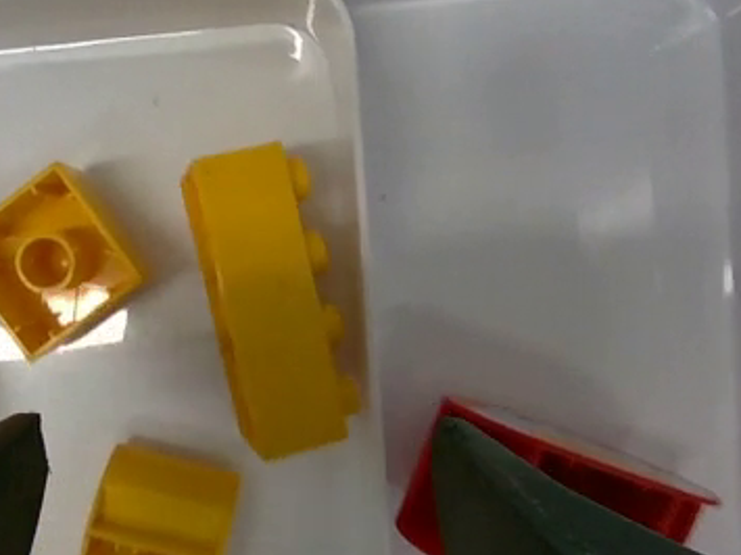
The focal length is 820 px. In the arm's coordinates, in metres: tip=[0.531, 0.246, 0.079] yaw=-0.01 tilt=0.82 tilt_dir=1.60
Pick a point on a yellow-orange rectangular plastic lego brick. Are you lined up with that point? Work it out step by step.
Yellow-orange rectangular plastic lego brick: pixel (278, 332)
Where the gripper would land if lowered vertically: (243, 418)
Offset right in the picture ≈ 0.007 m
Offset up in the picture ≈ 0.018 m
Picture right, in the arm's axes = (cos(yaw), sin(yaw)) = (cos(-0.01), sin(-0.01)) = (1.000, -0.010)
Picture up, in the arm's axes = (-sin(yaw), cos(yaw)) = (0.010, 1.000)
Move = offset right * picture right + offset up * picture up = 0.007 * (1.000, -0.010) + 0.018 * (0.010, 1.000) = (0.007, 0.018) m
New position = tip + move = (0.531, 0.246) + (0.007, 0.018) = (0.538, 0.264) m
Length of the move = sqrt(0.007^2 + 0.018^2) = 0.019 m
Lined up (within 0.02 m)? 0.019 < 0.02, so yes
